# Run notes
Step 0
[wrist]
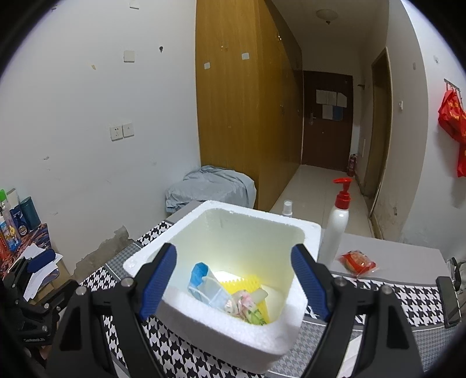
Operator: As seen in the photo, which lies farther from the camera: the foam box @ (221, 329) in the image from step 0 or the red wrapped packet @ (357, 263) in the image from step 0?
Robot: red wrapped packet
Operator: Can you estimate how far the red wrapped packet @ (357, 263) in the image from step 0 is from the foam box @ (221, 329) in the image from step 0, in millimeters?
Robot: 343
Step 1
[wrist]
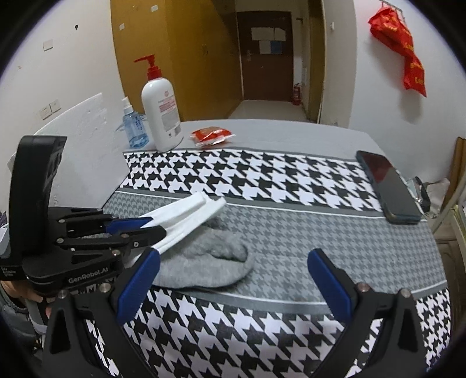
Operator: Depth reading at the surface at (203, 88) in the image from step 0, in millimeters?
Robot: 1332
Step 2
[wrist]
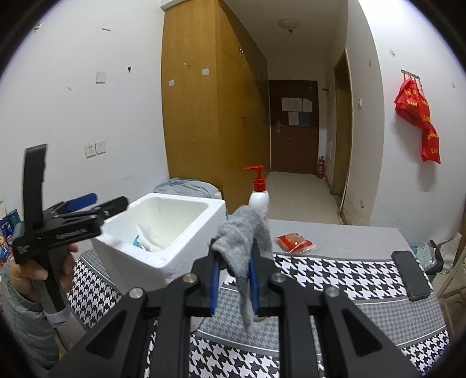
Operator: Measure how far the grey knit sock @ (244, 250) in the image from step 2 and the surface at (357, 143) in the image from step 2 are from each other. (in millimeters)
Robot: 1924
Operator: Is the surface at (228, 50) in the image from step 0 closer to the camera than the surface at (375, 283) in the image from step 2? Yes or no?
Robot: no
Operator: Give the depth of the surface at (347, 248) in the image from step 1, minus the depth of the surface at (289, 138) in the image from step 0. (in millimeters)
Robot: -2140
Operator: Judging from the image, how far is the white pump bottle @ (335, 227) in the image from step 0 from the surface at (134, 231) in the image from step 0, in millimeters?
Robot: 1267
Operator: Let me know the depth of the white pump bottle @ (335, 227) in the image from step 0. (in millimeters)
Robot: 272
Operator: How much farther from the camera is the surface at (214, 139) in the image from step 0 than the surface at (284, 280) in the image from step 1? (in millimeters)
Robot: 1368
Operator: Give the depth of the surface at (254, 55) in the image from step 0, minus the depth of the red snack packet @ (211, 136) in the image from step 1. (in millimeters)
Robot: 709
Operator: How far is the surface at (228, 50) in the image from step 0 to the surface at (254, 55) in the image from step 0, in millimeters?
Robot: 231
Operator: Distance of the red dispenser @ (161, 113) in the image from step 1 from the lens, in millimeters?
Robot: 279
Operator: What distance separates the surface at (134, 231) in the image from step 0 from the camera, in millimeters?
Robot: 1143
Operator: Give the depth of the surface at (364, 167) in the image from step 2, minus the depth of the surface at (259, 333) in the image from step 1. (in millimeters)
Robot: 1162
